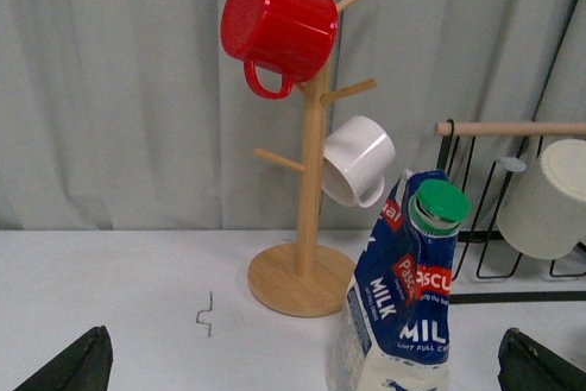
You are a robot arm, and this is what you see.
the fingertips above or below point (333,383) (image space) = above
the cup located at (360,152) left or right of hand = right
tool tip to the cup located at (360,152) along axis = 36.5 centimetres
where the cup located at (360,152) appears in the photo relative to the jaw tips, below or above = above
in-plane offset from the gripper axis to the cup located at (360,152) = right by 9.7 centimetres / down by 9.6 centimetres
